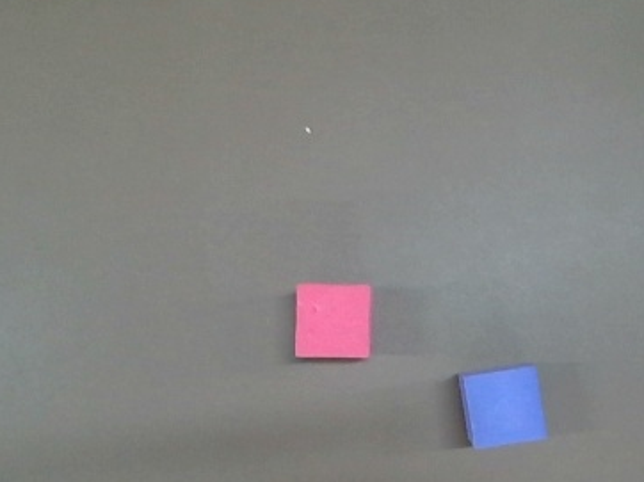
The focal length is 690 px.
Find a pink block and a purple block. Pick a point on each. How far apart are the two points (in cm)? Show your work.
Pink block: at (333, 312), depth ≈ 55.4 cm
Purple block: at (504, 406), depth ≈ 55.3 cm
Offset in the image plane ≈ 15.6 cm
Depth offset = 55.4 − 55.3 = 0.1 cm
Distance = √(offset in the image plane² + depth offset²) = √(15.6² + 0.1²) = 15.6 cm
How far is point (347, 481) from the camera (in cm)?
61.4
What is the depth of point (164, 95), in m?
0.61
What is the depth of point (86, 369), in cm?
61.3
